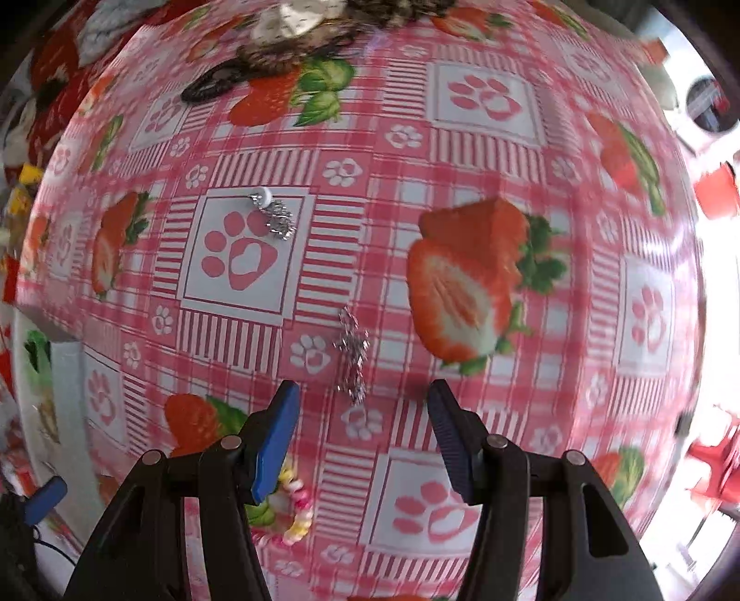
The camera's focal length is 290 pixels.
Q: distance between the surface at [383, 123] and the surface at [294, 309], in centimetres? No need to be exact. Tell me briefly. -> I get 11 centimeters.
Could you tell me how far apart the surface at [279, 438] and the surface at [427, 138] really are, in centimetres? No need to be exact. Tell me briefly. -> approx 15 centimeters
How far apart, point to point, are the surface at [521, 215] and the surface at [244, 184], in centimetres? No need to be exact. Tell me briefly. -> Somewhere around 14 centimeters.
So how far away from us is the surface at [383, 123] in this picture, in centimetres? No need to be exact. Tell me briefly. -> Roughly 12 centimeters.
